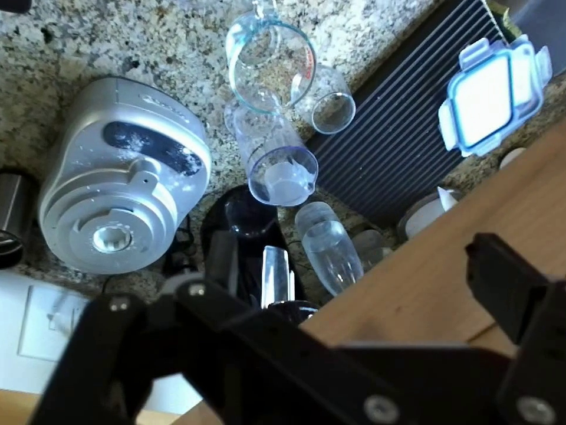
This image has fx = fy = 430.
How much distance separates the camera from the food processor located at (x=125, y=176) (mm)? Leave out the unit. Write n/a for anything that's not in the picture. 554
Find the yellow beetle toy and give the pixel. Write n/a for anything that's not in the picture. n/a
